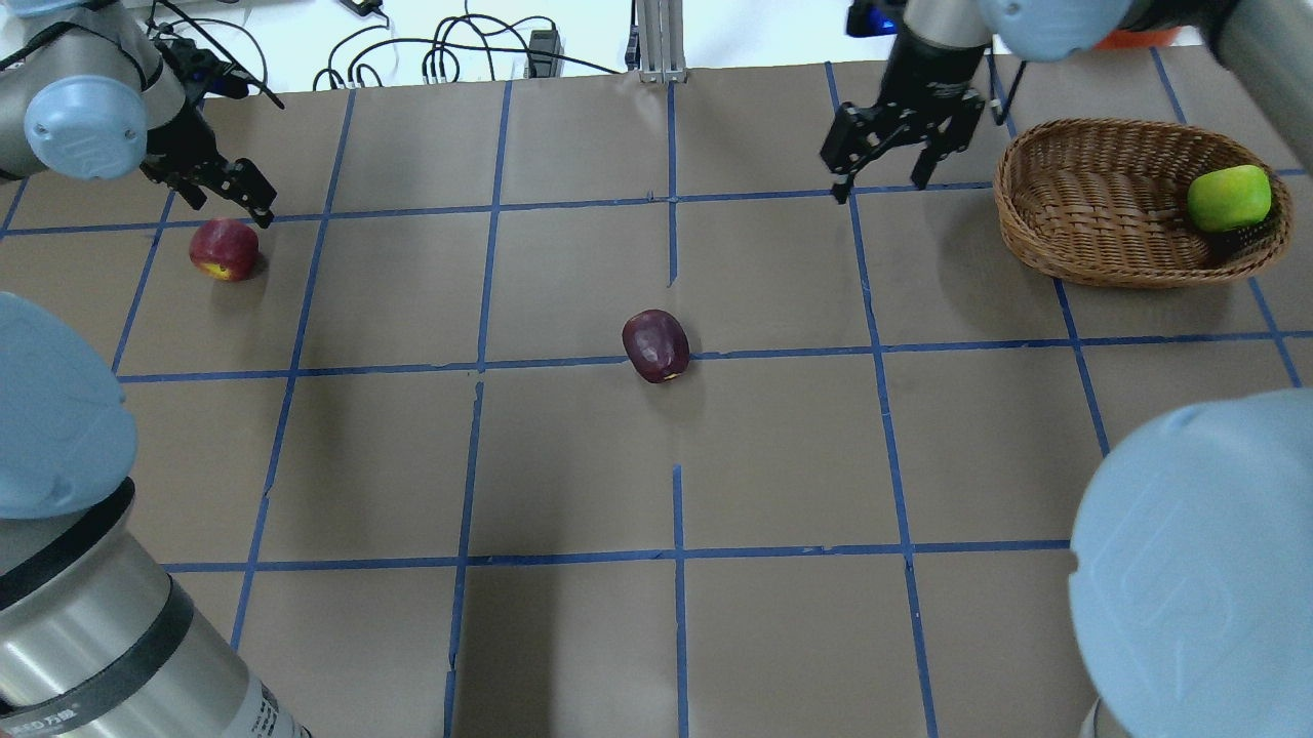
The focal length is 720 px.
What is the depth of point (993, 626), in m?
0.740
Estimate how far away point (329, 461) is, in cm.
85.1
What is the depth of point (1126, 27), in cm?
46.3
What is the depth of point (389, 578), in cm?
79.5
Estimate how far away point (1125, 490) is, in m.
0.258
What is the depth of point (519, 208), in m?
0.990
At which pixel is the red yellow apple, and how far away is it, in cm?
(225, 249), 91.1 cm
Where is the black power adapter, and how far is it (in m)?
(540, 66), 1.169 m
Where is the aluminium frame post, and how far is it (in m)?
(661, 23), 0.974 m
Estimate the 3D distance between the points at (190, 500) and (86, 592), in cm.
56.8
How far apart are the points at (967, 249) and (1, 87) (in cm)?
97.5
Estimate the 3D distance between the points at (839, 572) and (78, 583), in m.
0.646
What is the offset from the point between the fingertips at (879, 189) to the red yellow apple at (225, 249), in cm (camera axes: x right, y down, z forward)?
-77.8, 3.3, 17.6
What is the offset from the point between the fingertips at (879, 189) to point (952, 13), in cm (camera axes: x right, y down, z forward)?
0.0, -8.9, -18.4
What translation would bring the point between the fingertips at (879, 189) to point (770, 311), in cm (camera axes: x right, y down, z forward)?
-8.6, 11.2, 16.7
